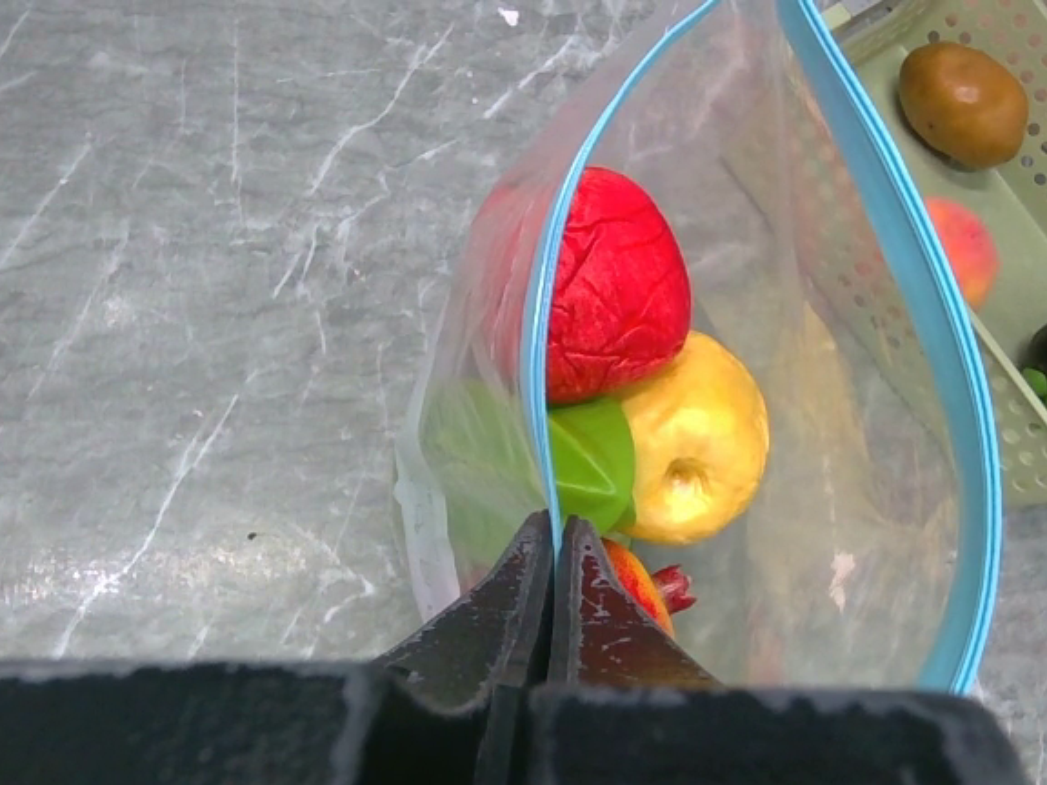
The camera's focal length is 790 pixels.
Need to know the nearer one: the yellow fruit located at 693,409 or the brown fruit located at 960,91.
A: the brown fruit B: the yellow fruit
B
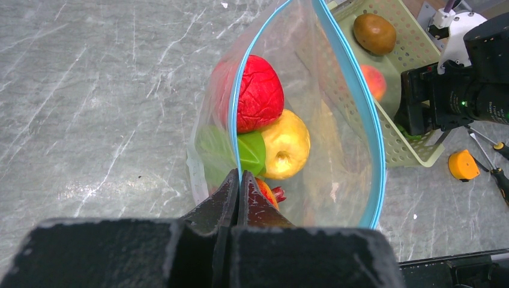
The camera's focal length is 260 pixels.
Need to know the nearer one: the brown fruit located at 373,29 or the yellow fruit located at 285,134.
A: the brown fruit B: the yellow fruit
B
